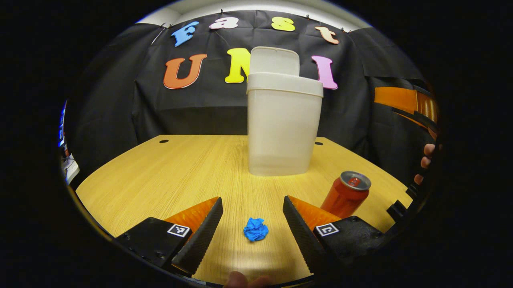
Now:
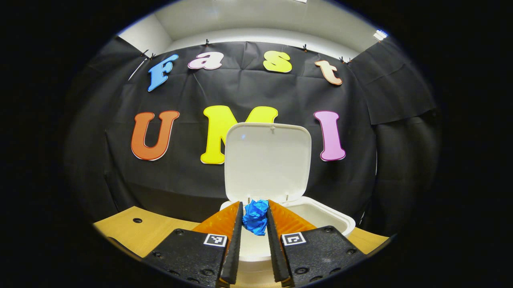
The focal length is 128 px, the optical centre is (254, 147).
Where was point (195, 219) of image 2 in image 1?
[217, 129]
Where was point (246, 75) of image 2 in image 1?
[258, 31]
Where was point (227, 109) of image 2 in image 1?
[245, 49]
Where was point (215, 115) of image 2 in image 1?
[236, 53]
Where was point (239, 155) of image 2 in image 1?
[256, 62]
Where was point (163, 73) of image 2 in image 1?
[187, 33]
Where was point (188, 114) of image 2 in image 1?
[214, 54]
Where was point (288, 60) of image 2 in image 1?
[292, 23]
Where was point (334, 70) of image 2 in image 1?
[332, 34]
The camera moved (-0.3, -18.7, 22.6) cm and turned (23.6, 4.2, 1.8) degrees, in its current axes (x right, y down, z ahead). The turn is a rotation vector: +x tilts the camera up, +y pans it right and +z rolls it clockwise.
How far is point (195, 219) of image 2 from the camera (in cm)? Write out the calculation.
Match in image 1: (217, 129)
Lens distortion: too large to triangulate
Depth ~ 42.2 cm
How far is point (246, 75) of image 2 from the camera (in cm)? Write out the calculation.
Match in image 1: (258, 31)
Lens distortion: too large to triangulate
Depth ~ 57.8 cm
